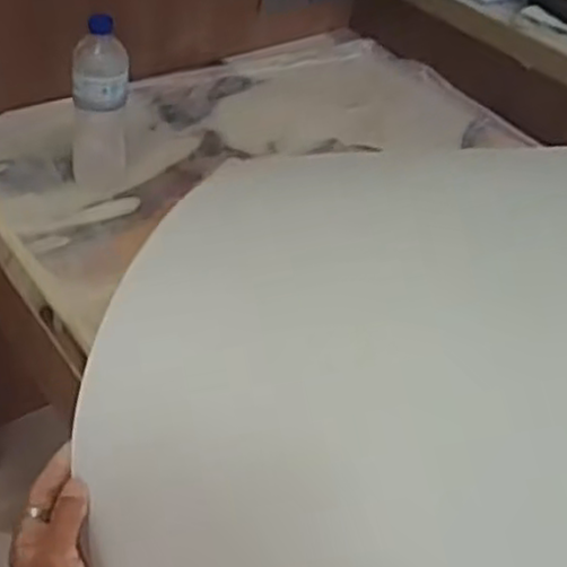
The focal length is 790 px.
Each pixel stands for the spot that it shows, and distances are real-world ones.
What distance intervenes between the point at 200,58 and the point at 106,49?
0.484 meters

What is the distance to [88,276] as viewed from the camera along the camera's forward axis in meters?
0.981

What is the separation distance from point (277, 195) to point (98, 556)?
1.377 feet

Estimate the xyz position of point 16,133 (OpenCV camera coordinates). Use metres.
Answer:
(-0.424, -0.238, 1.205)

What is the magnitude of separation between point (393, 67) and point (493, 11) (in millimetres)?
340

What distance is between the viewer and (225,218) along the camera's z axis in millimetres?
766

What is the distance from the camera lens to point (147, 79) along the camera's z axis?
55.38 inches

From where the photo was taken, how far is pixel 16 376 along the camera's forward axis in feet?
4.640

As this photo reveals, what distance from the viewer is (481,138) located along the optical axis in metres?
1.403

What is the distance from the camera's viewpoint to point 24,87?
4.000 ft

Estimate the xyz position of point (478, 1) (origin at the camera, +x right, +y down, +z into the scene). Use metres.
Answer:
(0.277, -0.410, 1.191)

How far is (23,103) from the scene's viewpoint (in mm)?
1232

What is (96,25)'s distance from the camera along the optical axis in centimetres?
100.7

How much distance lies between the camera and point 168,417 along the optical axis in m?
0.567

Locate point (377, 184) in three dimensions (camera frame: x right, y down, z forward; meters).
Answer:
(0.096, -0.104, 0.851)

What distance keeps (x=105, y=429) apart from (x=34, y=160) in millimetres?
728

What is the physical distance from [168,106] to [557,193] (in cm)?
75.5

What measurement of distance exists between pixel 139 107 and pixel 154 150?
113 millimetres
